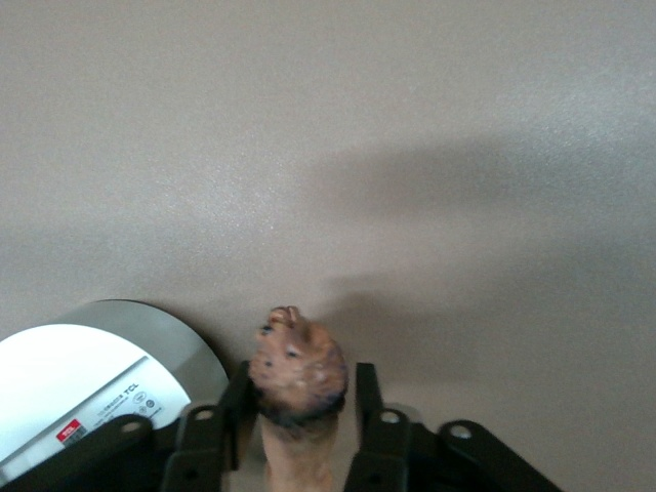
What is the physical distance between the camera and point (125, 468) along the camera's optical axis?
10.1cm

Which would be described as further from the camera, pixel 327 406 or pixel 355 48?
pixel 355 48

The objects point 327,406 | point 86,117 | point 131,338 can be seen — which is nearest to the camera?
point 327,406

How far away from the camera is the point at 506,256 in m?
0.179

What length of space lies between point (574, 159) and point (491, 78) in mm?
50

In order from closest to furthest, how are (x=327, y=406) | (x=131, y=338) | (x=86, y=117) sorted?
(x=327, y=406) < (x=131, y=338) < (x=86, y=117)

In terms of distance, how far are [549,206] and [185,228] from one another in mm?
167

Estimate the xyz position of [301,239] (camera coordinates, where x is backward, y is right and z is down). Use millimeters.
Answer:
(-185, -14, -5)

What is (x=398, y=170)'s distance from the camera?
6.98 inches

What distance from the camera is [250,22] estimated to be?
174mm

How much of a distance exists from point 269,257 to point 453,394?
4.31 inches

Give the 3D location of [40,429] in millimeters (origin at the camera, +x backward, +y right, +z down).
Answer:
(-168, -124, 77)

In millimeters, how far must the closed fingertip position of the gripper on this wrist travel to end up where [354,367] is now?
35

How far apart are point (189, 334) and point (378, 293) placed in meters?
0.092

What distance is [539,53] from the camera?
0.166m

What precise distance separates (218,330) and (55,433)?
0.257 ft

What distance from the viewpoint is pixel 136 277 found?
19.3 cm

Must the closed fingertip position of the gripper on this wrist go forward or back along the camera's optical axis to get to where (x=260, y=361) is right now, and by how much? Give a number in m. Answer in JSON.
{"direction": "back", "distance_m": 0.039}

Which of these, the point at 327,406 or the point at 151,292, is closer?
the point at 327,406

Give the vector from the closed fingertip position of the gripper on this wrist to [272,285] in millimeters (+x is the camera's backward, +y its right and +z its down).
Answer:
(-25, -18, -46)

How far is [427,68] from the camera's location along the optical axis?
17.1 cm

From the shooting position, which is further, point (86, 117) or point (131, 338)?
point (86, 117)

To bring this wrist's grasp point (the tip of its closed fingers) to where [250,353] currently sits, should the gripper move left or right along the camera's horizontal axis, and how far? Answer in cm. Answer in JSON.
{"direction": "left", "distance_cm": 2.9}

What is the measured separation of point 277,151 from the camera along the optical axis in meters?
0.180

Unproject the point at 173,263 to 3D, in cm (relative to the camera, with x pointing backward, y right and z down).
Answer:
(-19.1, -7.6, 0.7)

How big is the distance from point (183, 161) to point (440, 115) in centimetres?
11.8

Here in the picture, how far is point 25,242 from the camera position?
195 mm
